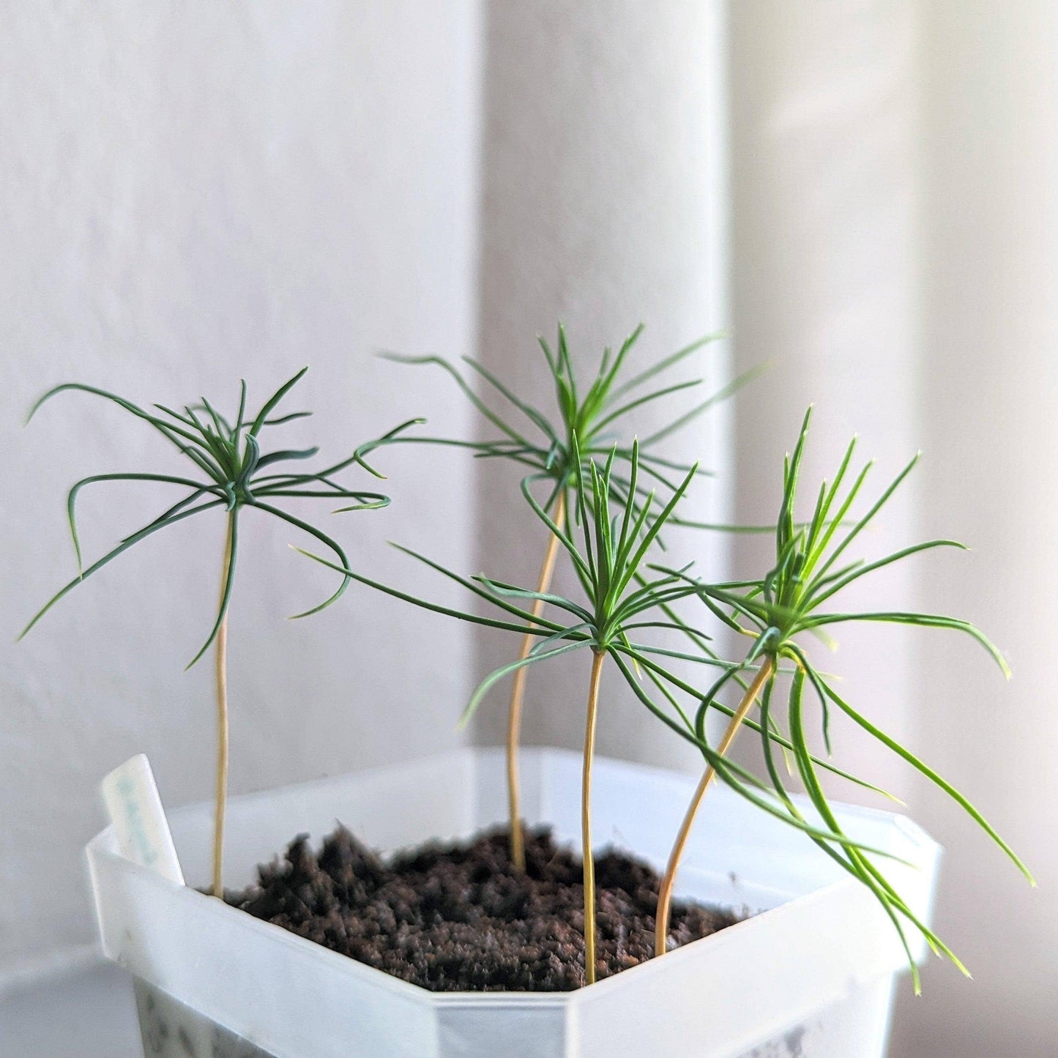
**Question:** Depth check: which is nearer the camera, the point at (650, 823) or the seedling sprout at (782, 646)? Tell me briefly.
**Answer:** Closer: the seedling sprout at (782, 646)

**Question:** Depth check: which is nearer the camera, the plastic label tag at (140, 818) or the yellow-green stem at (520, 693)? Tell me briefly.
**Answer:** Closer: the plastic label tag

**Question:** Quick sanity check: the point at (33, 737) more than 60 centimetres out from the camera? Return a boolean.
**Answer:** False

**Question:** Is the gap between the camera and the point at (646, 64) smaller than 60 centimetres? Return a boolean.
**Answer:** True

